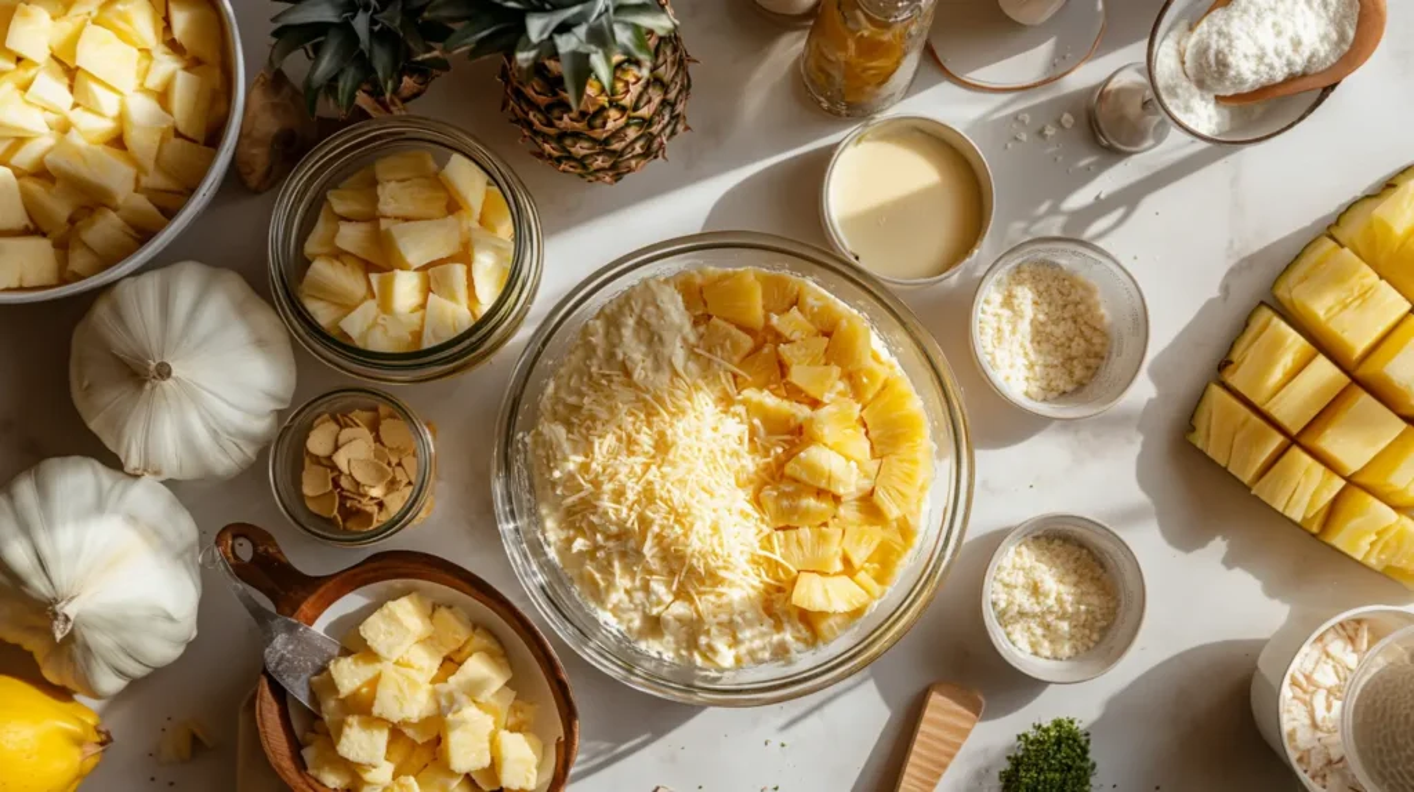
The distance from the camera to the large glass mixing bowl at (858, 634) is 65.5cm.
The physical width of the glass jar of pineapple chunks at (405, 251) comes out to 12.9cm.
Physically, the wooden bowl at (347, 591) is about 18.4cm in length.
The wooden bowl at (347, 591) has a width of 12.4cm.
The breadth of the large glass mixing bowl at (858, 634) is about 23.3cm.
